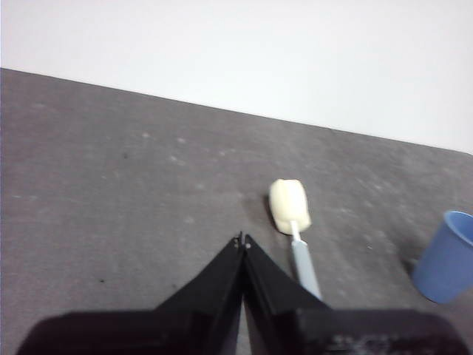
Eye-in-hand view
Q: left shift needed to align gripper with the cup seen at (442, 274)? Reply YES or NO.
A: NO
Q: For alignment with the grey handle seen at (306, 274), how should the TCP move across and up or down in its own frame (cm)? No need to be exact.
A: right: 8 cm; down: 18 cm
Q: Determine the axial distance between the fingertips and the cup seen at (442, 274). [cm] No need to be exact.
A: 25 cm
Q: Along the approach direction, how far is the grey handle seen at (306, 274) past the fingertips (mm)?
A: 222 mm
